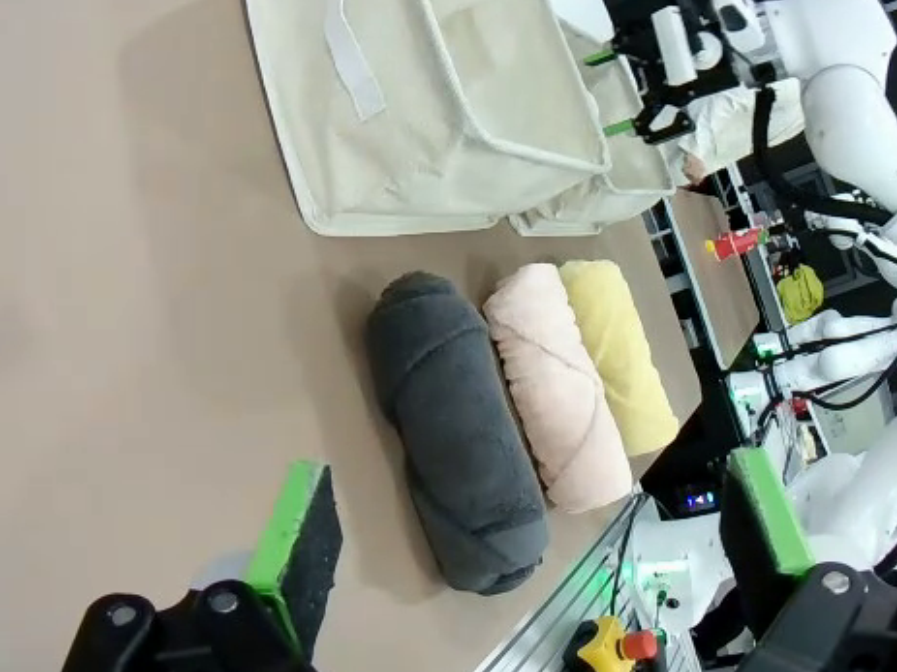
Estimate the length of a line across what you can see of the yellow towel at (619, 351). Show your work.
Real span ≈ 21.3 cm
Opposite edges: (586, 262), (656, 448)
Span in pixels = √((656 - 586)² + (448 - 262)²) = 199 px
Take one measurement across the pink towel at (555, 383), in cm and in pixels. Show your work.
Real span ≈ 20.7 cm
Opposite edges: (517, 273), (597, 505)
Span in pixels = √((597 - 517)² + (505 - 273)²) = 245 px
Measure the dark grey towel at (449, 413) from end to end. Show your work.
Real span ≈ 21.1 cm
Opposite edges: (404, 278), (507, 588)
Span in pixels = √((507 - 404)² + (588 - 278)²) = 327 px
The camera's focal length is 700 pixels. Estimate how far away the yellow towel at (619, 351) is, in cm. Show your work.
Depth = focal length · real span / span in pixels = 700 · 21.3 / 199 = 74.9 cm
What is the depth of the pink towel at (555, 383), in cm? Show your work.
Depth = focal length · real span / span in pixels = 700 · 20.7 / 245 = 59.1 cm
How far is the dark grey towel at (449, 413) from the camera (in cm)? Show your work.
Depth = focal length · real span / span in pixels = 700 · 21.1 / 327 = 45.2 cm
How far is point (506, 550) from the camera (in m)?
0.406
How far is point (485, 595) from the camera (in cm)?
43.6
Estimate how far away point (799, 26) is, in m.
0.655
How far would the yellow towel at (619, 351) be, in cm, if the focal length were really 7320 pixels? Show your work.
Depth = focal length · real span / span in pixels = 7320 · 21.3 / 199 = 783.5 cm
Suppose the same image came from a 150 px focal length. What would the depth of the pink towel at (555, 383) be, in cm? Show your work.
Depth = focal length · real span / span in pixels = 150 · 20.7 / 245 = 12.7 cm
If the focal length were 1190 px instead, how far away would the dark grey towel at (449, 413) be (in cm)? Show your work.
Depth = focal length · real span / span in pixels = 1190 · 21.1 / 327 = 76.8 cm
